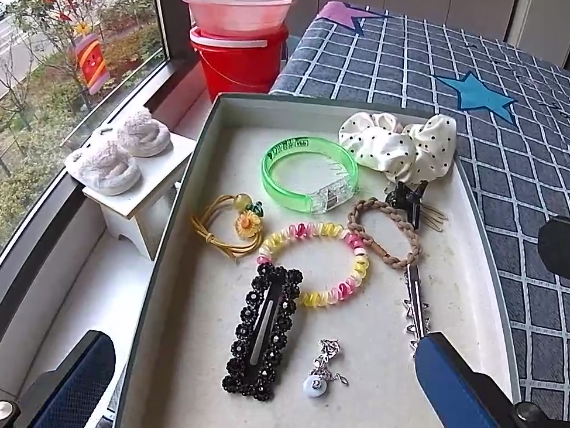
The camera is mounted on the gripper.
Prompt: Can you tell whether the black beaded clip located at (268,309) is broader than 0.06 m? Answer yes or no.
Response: No

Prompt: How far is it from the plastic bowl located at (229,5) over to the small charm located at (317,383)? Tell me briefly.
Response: 1.037 m

